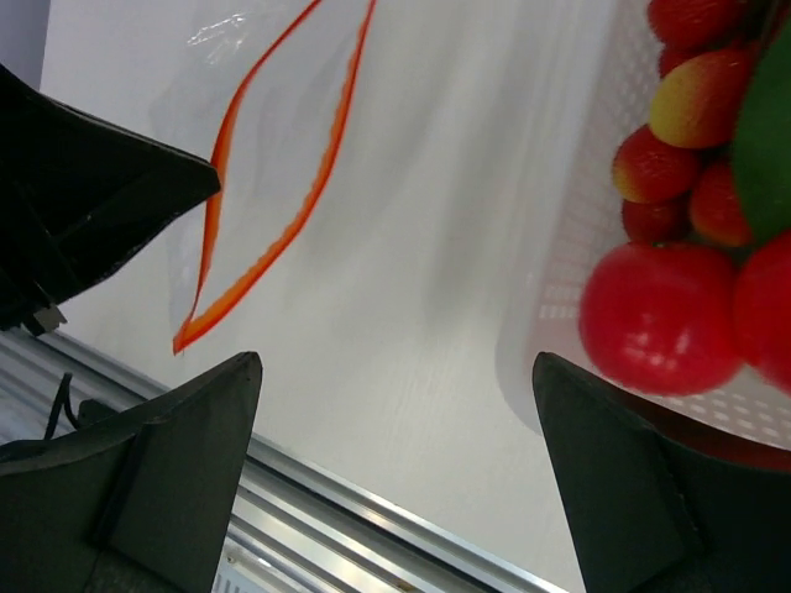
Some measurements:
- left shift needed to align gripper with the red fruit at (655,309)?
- no
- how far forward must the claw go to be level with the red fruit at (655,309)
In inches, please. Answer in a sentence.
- Depth-wise, along the approach, the red fruit at (655,309) lies in front of the fingers by 2.1in.
